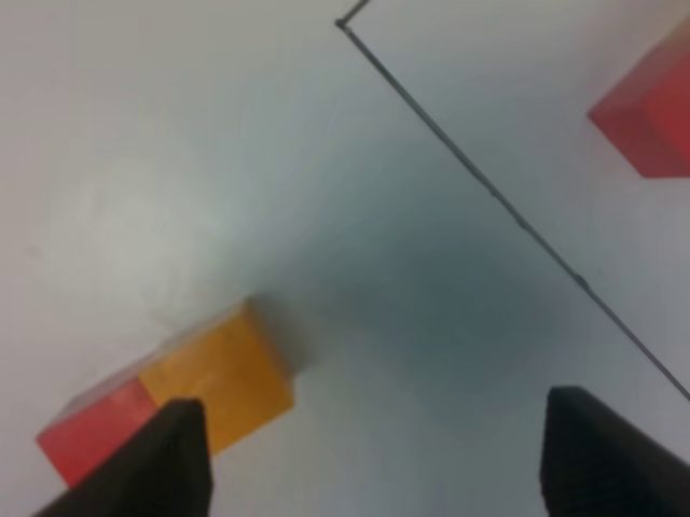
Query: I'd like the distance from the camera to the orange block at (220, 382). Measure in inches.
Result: The camera is 9.1 inches from the orange block at (220, 382).
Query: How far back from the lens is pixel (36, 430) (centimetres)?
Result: 25.9 centimetres or so.
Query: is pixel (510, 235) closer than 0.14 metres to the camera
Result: No
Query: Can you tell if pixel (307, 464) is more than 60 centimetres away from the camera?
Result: No
